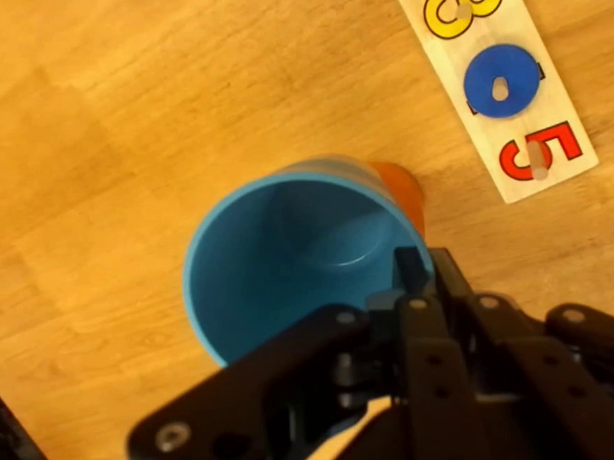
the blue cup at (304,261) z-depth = 24.2 centimeters
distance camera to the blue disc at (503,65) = 25.7 centimeters
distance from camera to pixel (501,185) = 29.0 centimeters
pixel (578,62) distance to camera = 26.1 centimeters
